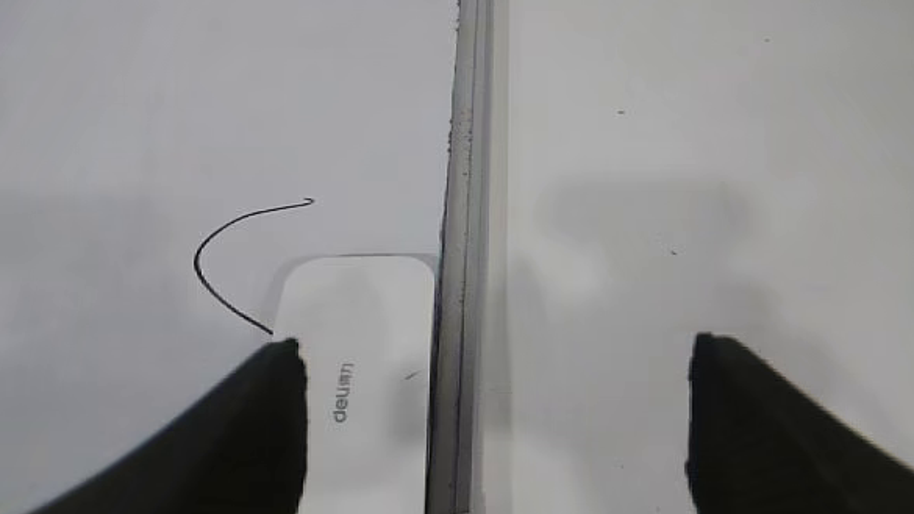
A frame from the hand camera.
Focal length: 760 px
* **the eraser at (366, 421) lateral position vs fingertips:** 4.3 centimetres to the left.
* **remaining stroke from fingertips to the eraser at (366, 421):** 12.0 centimetres.
